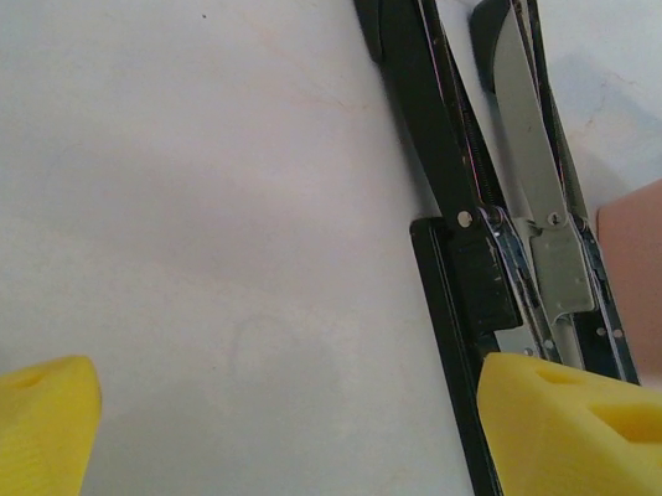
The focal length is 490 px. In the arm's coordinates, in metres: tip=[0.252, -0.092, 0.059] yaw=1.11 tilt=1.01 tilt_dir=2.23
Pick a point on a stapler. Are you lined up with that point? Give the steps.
Stapler: at (435, 137)
Where the gripper would land if lowered vertically: (189, 389)
Offset right in the image ≈ 0.087 m
Offset up in the image ≈ 0.094 m
Image right, in the arm's axes = (cos(yaw), sin(yaw)) = (cos(1.11), sin(1.11)) = (0.445, 0.896)
Image up, in the arm's axes = (-sin(yaw), cos(yaw)) = (-0.896, 0.445)
Move = offset right × image right + offset up × image up = 0.087 × (0.445, 0.896) + 0.094 × (-0.896, 0.445) = (-0.046, 0.120) m
Target = tip + move = (0.252, -0.092) + (-0.046, 0.120) = (0.206, 0.028) m
Length of the move = √((-0.046)² + 0.120²) = 0.129 m
Lined up (within 0.02 m)? 0.129 ≥ 0.02, so no
